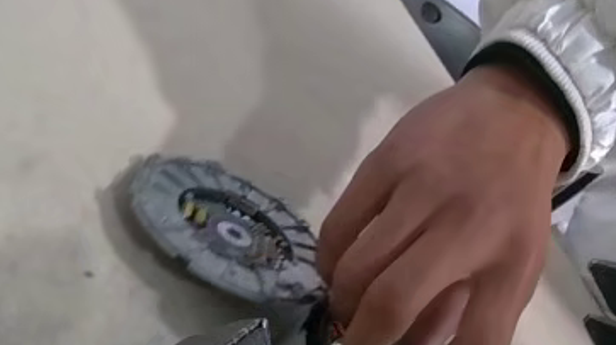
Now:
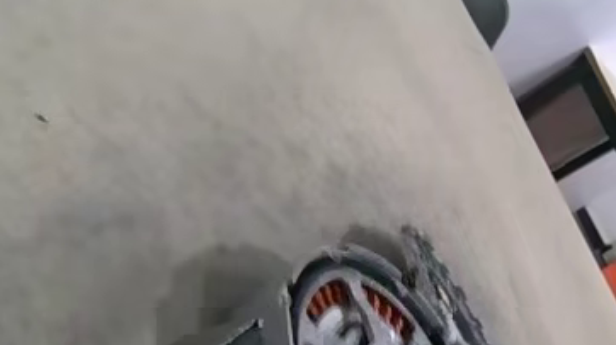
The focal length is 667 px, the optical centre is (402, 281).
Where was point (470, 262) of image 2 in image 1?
hidden
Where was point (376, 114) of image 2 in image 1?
hidden
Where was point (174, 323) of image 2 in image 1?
out of view
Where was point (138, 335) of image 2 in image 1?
out of view
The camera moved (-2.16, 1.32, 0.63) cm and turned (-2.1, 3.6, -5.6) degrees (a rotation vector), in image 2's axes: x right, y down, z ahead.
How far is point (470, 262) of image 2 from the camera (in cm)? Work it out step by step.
Match in image 1: hidden, so can't triangulate
Depth by eye ≈ 33.6 cm
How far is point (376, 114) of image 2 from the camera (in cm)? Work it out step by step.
Match in image 1: hidden, so can't triangulate
Depth by eye ≈ 32.3 cm
